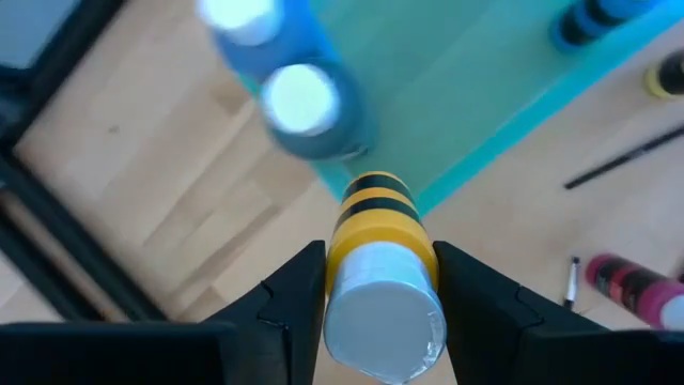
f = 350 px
Please give distance of the orange-and-black bottle at pixel 382,289 from the surface at 175,142. (in centimetres) Answer in a sentence. The distance of the orange-and-black bottle at pixel 382,289 from the surface at 175,142 is about 30.7 centimetres.
Given the surface at 8,256 and the orange-and-black bottle at pixel 382,289, return the one farther from the camera. Answer in a sentence. Between the surface at 8,256 and the orange-and-black bottle at pixel 382,289, the more distant from the lens is the surface at 8,256.
Distance from camera: which is greater, the surface at 103,288 or the surface at 454,344? Answer in a sentence. Of the surface at 103,288 and the surface at 454,344, the more remote from the camera is the surface at 103,288.
In this picture, how far from the camera is the surface at 294,296 in centimetres? Answer in a sentence. The distance between the lens and the surface at 294,296 is 6.9 centimetres.
Distance from the surface at 103,288 to the surface at 430,328 in centimetres? Answer in a sentence. The segment joining the surface at 430,328 and the surface at 103,288 has a length of 36.4 centimetres.
